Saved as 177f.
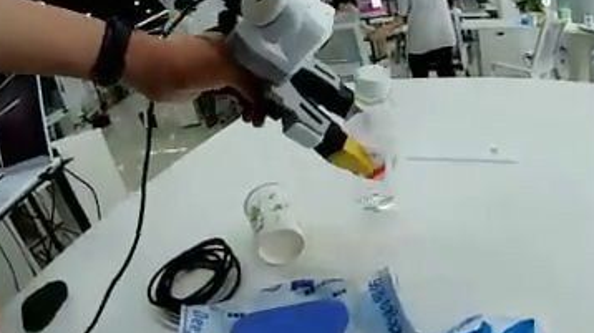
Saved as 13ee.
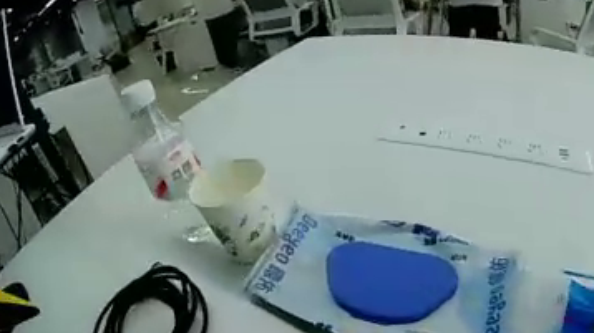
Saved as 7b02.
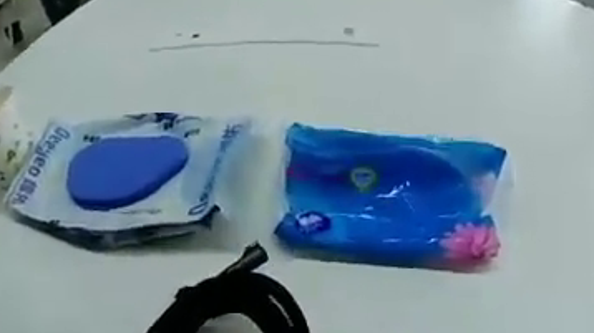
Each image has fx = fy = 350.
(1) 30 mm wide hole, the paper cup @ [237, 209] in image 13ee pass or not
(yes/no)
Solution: No.
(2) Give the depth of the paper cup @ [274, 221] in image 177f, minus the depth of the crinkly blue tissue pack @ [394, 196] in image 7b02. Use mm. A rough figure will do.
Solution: 180 mm.
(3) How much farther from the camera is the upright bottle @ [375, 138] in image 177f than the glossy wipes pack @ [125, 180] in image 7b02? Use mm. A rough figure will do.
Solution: 90 mm.
